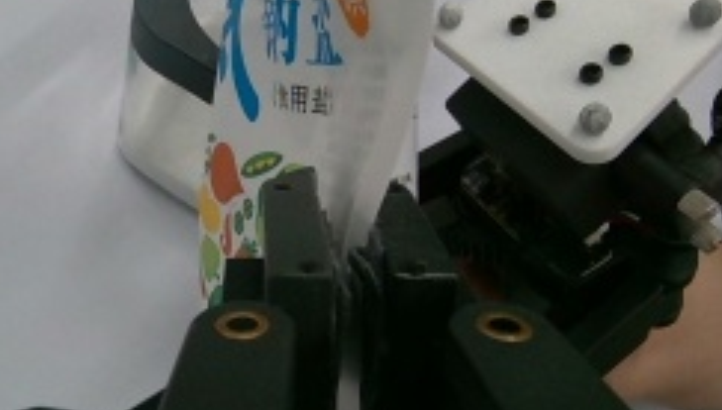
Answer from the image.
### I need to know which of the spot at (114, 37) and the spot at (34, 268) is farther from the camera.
The spot at (114, 37)

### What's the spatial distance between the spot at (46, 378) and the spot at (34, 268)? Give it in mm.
About 39 mm

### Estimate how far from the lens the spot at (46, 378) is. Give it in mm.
About 194 mm

